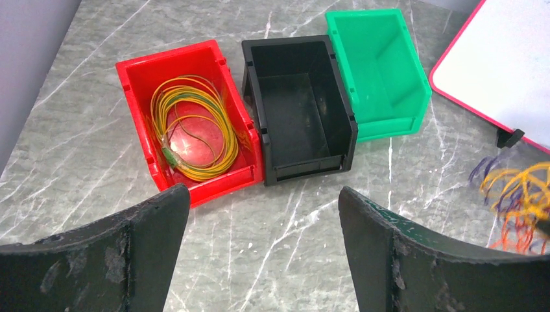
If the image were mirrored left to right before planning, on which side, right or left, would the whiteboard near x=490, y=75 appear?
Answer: left
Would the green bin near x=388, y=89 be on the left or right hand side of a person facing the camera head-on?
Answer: left
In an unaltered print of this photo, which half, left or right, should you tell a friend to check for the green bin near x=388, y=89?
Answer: right
